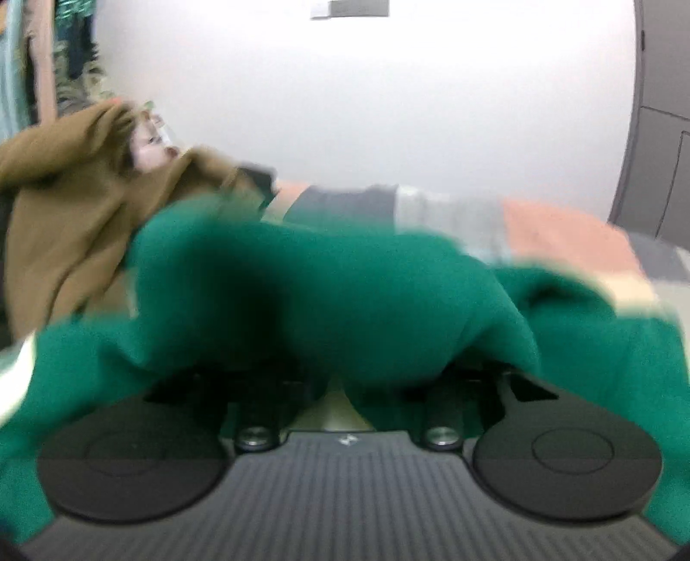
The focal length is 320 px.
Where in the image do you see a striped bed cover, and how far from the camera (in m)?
(539, 229), 0.385 m

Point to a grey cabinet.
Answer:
(660, 130)

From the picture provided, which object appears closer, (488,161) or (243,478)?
(243,478)

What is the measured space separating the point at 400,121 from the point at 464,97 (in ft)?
1.017

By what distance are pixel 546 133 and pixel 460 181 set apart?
49.2cm

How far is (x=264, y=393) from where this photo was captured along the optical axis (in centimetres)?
7.5

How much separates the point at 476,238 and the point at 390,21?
4.029ft

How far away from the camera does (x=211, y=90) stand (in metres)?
1.338

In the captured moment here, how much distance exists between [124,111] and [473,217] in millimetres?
481

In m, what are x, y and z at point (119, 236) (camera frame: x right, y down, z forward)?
(-0.263, -0.038, 0.301)

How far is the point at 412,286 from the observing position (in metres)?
0.079

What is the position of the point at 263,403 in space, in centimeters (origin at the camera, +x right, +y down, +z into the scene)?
(-2.0, 3.2, 7.0)

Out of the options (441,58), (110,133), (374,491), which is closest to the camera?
(374,491)

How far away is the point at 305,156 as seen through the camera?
1.458m

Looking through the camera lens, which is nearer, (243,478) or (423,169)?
(243,478)

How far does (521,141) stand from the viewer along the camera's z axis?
122.4 cm

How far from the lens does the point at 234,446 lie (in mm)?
54

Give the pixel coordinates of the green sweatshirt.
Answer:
(345, 294)

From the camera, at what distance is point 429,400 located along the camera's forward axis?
7.2 cm

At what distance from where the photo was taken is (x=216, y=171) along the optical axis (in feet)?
1.291

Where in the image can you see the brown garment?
(65, 207)
